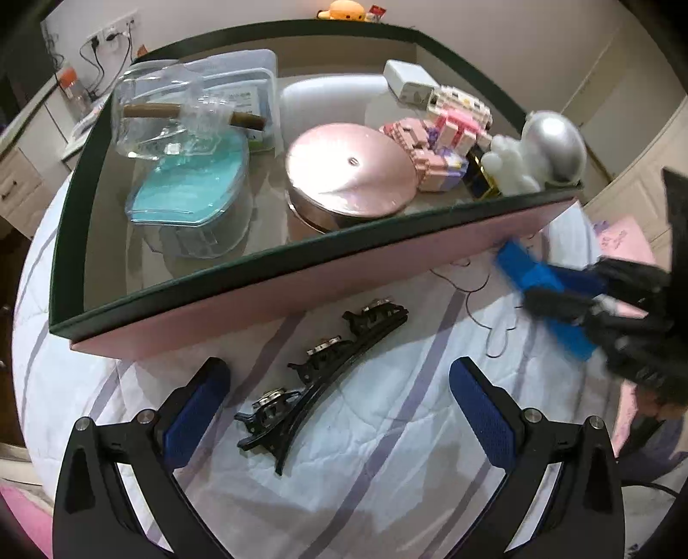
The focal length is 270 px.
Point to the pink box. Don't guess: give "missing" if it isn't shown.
(301, 293)
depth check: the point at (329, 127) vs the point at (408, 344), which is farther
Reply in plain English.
Measured from the camera, the farther of the point at (329, 127) and the point at (408, 344) is the point at (408, 344).
